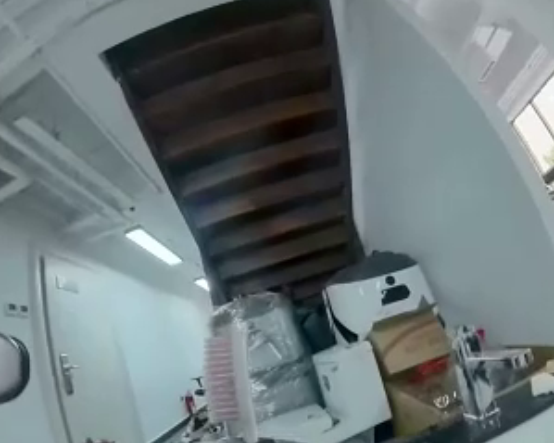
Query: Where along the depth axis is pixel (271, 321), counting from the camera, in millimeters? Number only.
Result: 1519
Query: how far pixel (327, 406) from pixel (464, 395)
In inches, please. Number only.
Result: 39.2
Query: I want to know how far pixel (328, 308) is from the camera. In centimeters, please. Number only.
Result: 168.4
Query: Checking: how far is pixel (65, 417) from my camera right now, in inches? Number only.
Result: 58.7
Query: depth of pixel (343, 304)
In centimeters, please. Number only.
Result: 149.8
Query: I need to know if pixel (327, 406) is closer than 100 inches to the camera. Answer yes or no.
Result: Yes
